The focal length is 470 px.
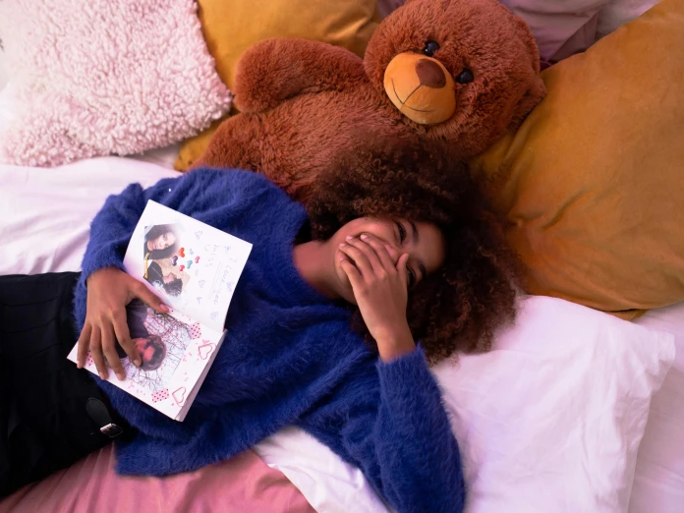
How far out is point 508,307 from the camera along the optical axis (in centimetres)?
86

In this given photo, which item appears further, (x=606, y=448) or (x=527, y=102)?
(x=527, y=102)

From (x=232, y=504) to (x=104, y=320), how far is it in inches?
14.2

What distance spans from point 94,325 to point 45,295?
0.56 feet

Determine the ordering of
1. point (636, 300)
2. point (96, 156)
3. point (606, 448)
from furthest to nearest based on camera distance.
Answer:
point (96, 156) → point (636, 300) → point (606, 448)

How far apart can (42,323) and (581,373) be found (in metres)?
0.91

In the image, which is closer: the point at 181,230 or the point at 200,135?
the point at 181,230

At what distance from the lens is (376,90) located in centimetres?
93

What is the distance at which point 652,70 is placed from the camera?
2.64 feet

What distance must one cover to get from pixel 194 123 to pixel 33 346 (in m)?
0.56

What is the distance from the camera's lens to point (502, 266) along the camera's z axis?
2.94 feet

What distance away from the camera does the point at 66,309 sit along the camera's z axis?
85 cm

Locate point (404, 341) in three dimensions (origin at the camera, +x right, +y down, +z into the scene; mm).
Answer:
(103, 141, 781)

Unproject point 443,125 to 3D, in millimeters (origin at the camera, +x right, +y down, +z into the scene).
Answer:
(187, -241, 869)

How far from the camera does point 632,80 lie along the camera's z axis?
2.66ft

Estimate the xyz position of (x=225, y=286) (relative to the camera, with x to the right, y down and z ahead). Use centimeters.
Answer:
(-19, 5, 75)

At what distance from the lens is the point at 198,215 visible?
90 centimetres

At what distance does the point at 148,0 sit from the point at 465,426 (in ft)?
3.61

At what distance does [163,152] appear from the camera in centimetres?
115

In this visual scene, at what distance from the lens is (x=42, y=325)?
0.82 meters

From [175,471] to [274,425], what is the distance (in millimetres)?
179

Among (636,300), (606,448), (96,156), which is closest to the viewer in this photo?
(606,448)
